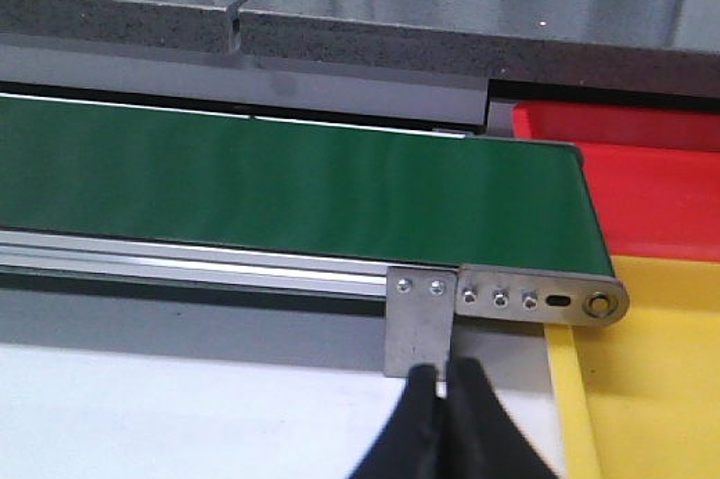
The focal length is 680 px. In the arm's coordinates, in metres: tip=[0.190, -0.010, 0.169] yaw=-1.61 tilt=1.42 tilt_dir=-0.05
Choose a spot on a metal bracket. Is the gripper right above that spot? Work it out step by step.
Metal bracket: at (417, 335)
Spot straight below the gripper: below the picture
Gap right in the picture ≈ -0.008 m
Gap up in the picture ≈ 0.183 m
Picture right, in the arm's axes = (cos(yaw), sin(yaw)) = (cos(-1.61), sin(-1.61)) = (-0.039, -0.999)
Picture up, in the arm's axes = (-sin(yaw), cos(yaw)) = (0.999, -0.039)
Move = gap right · picture right + gap up · picture up = -0.008 · (-0.039, -0.999) + 0.183 · (0.999, -0.039) = (0.183, 0.001) m
Target = tip + move = (0.190, -0.010) + (0.183, 0.001) = (0.373, -0.009) m
Distance to move = √(0.183² + 0.001²) = 0.183 m
Lined up (within 0.02 m)? 0.183 ≥ 0.02, so no
